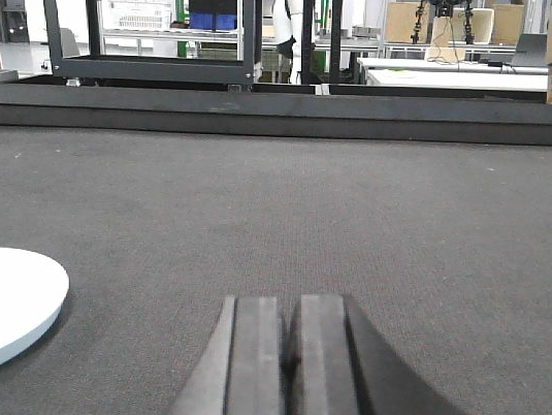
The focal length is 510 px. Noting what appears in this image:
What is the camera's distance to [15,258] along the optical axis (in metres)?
0.48

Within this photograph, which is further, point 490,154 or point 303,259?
point 490,154

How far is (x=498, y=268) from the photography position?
19.41 inches

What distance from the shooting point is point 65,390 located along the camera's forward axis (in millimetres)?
321

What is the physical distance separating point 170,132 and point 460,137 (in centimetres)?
58.0

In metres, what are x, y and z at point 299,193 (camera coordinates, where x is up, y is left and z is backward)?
(0.019, -0.032, -0.685)

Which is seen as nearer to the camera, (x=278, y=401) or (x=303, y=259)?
(x=278, y=401)

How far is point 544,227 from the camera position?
592 mm

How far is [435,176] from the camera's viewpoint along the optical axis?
774 mm

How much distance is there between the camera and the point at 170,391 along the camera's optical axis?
1.054ft

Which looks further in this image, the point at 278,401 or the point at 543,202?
the point at 543,202

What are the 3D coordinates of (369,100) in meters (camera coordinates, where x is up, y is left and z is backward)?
(0.208, -0.183, -0.986)

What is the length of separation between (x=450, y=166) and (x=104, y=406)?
671mm

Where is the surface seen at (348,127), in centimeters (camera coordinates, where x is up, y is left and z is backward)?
(15.9, -14.3, -100.5)

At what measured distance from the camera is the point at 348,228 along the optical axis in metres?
0.58

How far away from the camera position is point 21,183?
0.70 m

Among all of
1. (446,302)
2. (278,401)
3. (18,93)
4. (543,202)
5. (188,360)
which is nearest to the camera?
(278,401)

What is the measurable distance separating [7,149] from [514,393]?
0.83 metres

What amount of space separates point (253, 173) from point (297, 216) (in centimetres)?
18.0

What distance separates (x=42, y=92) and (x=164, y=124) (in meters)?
0.26

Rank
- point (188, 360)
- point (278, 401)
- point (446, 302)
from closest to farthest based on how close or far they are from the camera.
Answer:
point (278, 401) < point (188, 360) < point (446, 302)

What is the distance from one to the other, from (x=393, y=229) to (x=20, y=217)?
424 mm

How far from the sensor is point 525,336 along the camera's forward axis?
38.6cm
